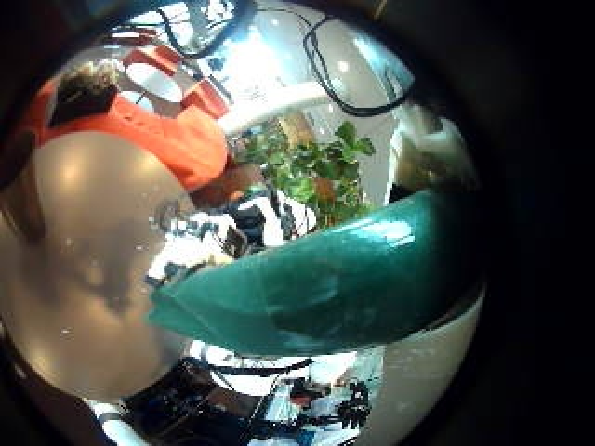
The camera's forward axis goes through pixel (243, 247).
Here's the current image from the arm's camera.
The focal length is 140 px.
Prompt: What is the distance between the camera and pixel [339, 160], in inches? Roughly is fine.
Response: 43 inches

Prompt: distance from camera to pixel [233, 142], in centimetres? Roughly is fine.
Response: 345 centimetres

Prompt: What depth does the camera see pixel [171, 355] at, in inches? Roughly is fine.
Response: 15 inches

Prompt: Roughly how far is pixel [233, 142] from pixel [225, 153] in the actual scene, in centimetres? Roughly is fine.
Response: 203 centimetres

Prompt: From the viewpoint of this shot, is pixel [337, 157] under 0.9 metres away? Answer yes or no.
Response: No

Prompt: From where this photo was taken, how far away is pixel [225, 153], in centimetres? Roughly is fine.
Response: 207 centimetres

